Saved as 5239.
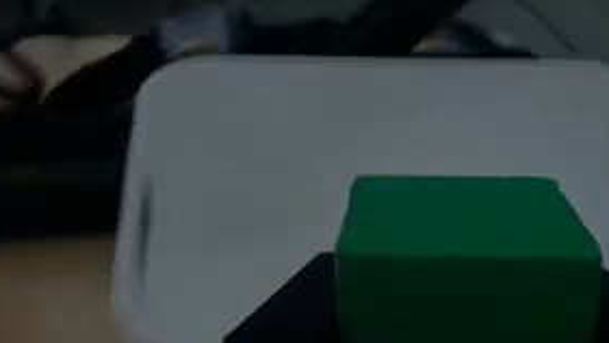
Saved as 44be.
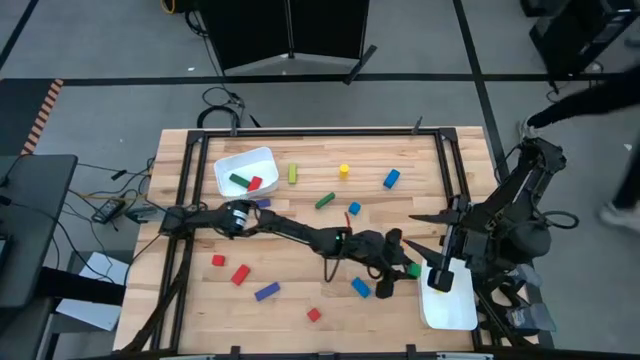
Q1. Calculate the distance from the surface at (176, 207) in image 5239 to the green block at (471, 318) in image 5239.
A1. about 15.9 cm

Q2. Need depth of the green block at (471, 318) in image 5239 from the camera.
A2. about 7.9 cm

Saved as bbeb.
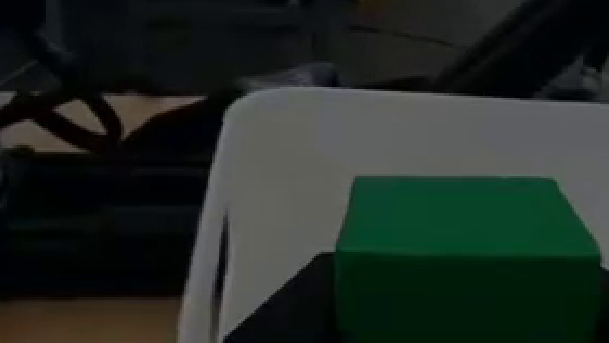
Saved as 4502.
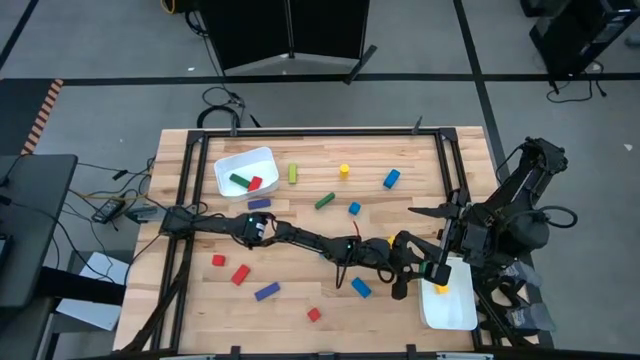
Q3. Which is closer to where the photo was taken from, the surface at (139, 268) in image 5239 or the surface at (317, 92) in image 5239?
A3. the surface at (139, 268) in image 5239

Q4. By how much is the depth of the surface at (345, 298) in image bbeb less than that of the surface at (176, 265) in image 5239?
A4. 12.6 cm

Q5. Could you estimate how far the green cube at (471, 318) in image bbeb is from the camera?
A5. about 8.1 cm

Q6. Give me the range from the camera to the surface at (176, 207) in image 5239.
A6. about 22.6 cm

